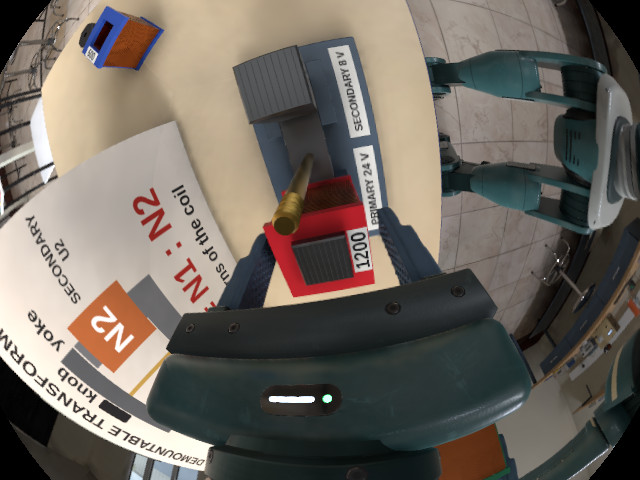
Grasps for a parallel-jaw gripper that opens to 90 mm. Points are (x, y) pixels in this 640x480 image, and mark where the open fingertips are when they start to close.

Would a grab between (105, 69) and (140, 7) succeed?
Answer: Yes

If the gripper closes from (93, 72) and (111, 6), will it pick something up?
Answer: No

